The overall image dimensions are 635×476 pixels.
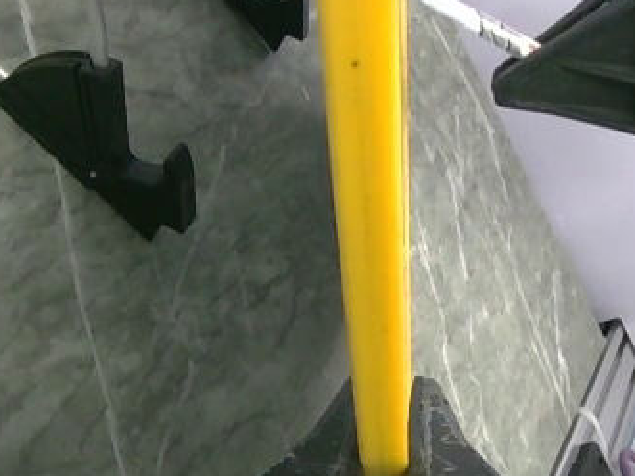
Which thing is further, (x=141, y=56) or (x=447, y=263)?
(x=447, y=263)

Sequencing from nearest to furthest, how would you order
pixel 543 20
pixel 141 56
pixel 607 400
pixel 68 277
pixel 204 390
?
pixel 68 277
pixel 204 390
pixel 141 56
pixel 607 400
pixel 543 20

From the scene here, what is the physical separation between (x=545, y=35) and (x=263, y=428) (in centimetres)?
22.4

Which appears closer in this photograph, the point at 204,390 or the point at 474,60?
the point at 204,390

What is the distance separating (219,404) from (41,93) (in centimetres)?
12.3

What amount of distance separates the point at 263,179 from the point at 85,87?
11.5 centimetres

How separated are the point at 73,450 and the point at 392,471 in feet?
0.559

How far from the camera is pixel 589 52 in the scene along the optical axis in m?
0.336

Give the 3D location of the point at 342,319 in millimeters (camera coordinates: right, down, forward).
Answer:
(12, 39, 363)

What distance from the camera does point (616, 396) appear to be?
59.9cm

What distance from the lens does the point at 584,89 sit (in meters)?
0.345

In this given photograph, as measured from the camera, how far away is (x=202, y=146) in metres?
0.335

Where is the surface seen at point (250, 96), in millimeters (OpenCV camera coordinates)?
(-31, -67, 374)

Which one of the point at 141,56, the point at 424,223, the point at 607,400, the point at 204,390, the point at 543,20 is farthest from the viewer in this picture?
the point at 543,20

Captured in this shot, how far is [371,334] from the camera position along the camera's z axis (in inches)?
3.33

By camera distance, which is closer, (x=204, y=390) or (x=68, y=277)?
(x=68, y=277)

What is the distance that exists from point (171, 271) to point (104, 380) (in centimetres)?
5.5

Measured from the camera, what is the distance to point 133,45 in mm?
327

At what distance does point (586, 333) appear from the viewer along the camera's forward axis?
1.989 feet

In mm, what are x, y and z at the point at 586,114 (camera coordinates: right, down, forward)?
(127, -59, 347)

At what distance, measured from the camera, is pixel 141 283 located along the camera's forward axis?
0.281m

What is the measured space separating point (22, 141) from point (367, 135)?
0.223 meters

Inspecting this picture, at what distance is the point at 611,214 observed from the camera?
642 mm
